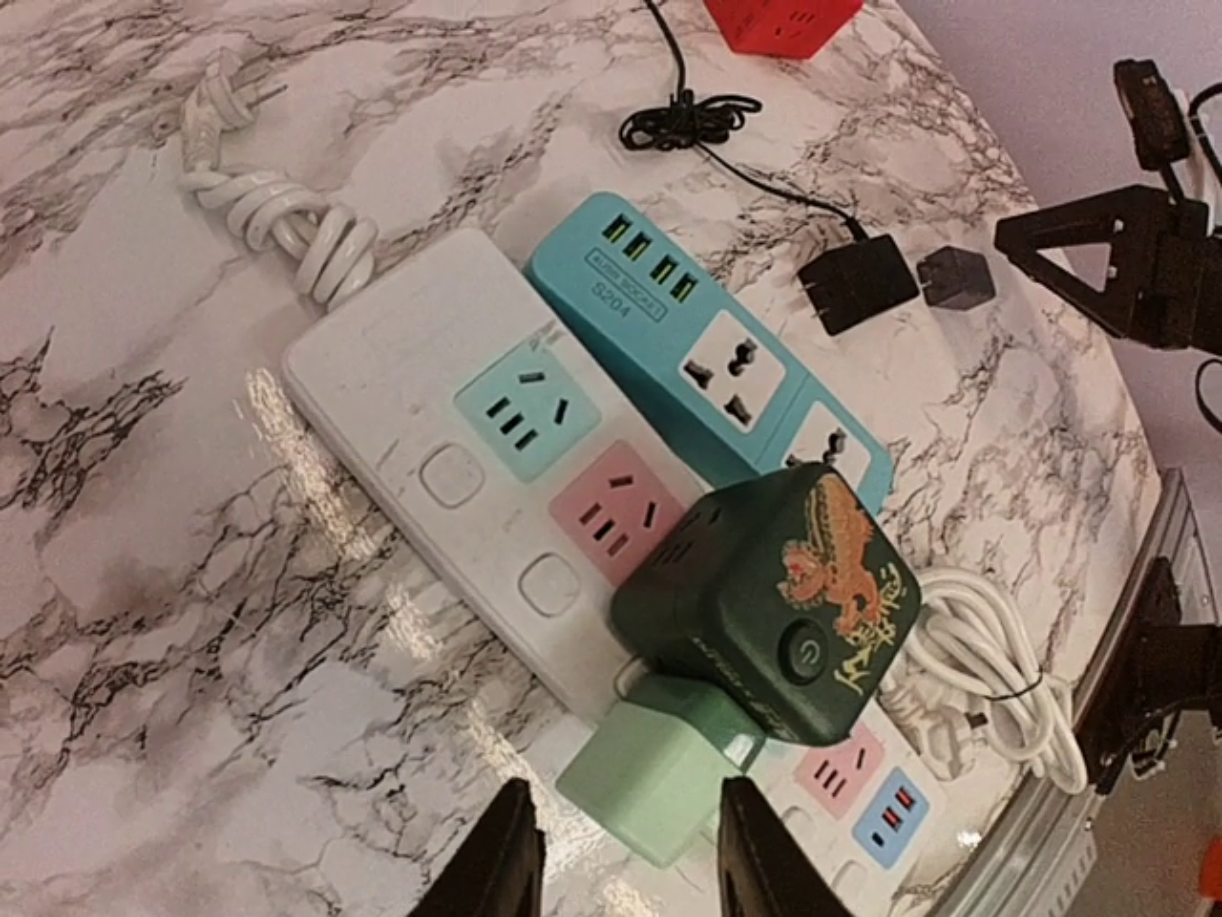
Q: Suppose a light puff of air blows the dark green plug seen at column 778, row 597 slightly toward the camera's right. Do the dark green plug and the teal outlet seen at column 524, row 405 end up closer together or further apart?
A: Further apart
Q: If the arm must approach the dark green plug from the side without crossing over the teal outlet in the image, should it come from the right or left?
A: Right
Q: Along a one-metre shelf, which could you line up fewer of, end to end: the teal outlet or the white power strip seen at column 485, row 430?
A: The white power strip
